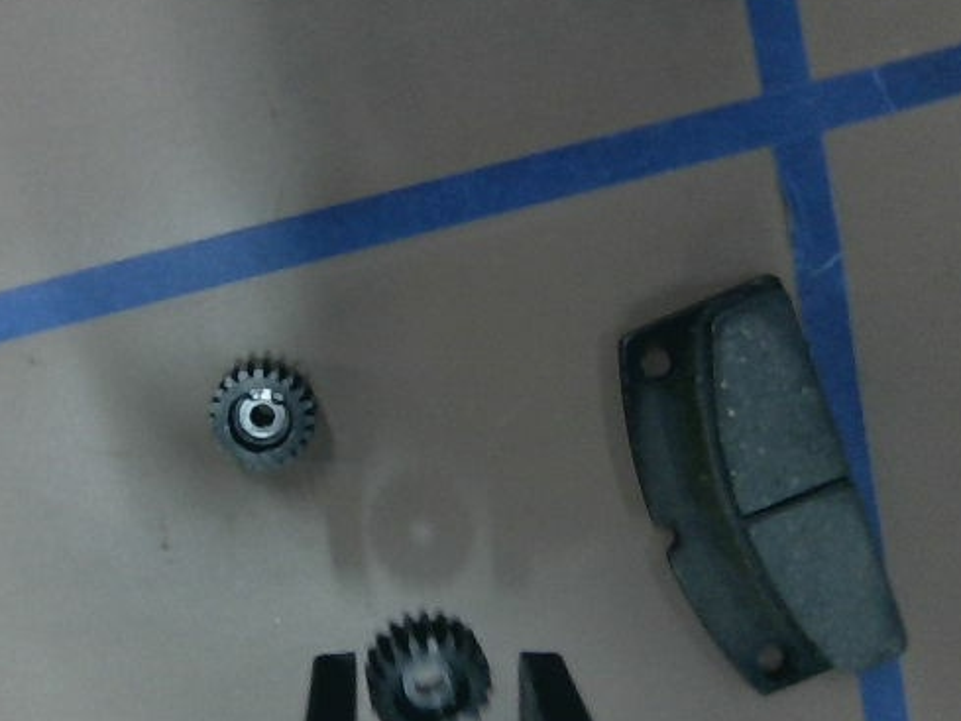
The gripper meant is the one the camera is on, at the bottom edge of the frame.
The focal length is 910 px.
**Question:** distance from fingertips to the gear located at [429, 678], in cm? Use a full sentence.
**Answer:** The gear located at [429, 678] lies roughly 1.5cm from the fingertips.

